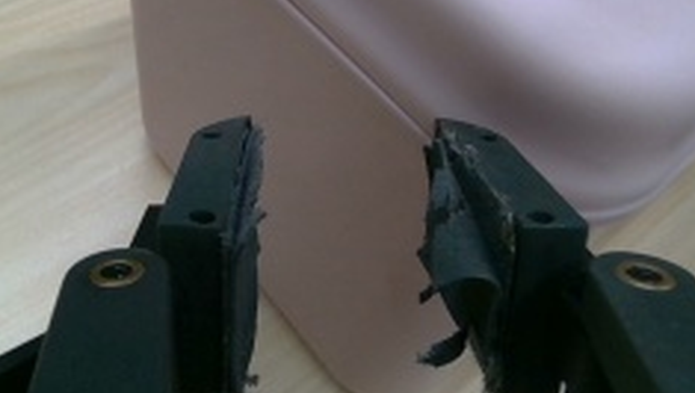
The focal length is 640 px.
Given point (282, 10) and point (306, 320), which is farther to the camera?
point (306, 320)

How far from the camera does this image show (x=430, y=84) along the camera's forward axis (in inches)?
4.40

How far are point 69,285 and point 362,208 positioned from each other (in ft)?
0.290

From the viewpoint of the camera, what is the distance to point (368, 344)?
0.613 ft

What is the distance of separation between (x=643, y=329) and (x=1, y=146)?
237 mm

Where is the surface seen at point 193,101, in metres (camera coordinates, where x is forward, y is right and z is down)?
(0.192, -0.047, -0.029)

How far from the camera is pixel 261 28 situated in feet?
0.464

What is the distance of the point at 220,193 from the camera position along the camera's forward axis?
0.081 metres

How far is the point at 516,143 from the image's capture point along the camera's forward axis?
0.318 ft

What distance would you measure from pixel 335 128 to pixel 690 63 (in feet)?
0.216

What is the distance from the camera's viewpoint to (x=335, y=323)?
0.632 feet

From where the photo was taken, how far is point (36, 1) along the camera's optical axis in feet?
0.921

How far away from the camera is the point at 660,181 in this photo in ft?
0.374

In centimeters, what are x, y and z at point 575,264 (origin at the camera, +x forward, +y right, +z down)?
(7.7, 2.6, 0.8)

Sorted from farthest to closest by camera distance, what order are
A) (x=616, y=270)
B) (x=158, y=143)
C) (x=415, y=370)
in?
(x=158, y=143)
(x=415, y=370)
(x=616, y=270)

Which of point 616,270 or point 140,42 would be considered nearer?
point 616,270

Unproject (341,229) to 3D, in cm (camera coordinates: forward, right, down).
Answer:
(16.2, -0.2, 0.8)

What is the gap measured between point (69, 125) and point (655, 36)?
216 millimetres

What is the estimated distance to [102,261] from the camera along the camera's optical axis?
0.071 m

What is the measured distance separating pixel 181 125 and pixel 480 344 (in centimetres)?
14.9

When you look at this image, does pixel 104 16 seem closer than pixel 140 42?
No

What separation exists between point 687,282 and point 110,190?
0.672ft

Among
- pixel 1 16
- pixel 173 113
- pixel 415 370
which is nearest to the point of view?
pixel 415 370
